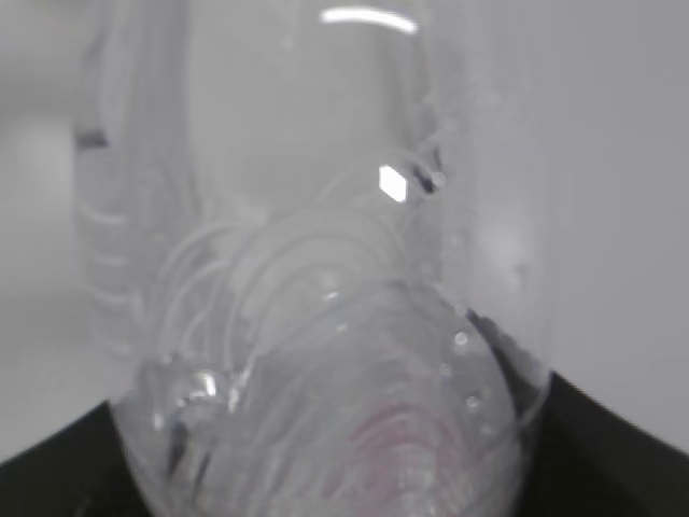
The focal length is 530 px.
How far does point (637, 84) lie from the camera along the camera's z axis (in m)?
0.30

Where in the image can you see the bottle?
(313,324)

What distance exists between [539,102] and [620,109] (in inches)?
1.78

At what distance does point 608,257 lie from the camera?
30.5cm

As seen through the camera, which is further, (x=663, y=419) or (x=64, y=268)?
(x=663, y=419)

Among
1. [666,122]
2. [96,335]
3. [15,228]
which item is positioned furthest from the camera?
[666,122]

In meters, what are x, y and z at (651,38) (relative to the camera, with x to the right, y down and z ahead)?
(0.172, -0.113, 0.301)

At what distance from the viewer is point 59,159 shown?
0.21 metres

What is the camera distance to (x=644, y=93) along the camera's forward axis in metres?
0.30

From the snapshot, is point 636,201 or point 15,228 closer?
point 15,228

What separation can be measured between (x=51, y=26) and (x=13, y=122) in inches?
1.52

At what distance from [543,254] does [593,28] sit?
5.41 inches

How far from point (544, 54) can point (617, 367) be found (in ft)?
0.63

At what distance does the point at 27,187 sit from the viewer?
0.679 ft

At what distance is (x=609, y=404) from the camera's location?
300 mm

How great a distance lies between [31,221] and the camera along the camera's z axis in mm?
212

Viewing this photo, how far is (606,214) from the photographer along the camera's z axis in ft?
1.01

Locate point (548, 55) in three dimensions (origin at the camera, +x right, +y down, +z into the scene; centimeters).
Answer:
(12.5, -11.4, 32.9)
